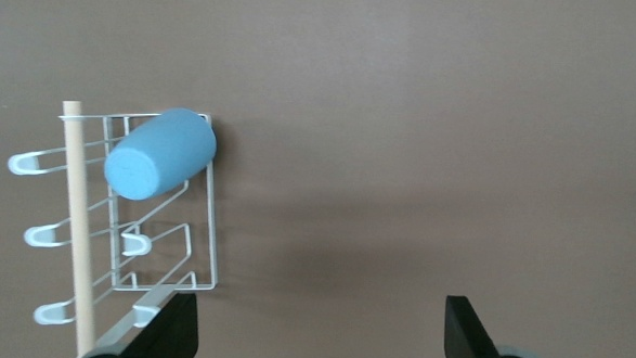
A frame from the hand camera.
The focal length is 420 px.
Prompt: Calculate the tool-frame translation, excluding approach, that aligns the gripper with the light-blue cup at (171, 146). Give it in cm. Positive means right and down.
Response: -16.5, -3.7

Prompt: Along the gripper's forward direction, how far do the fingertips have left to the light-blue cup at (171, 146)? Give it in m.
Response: 0.250

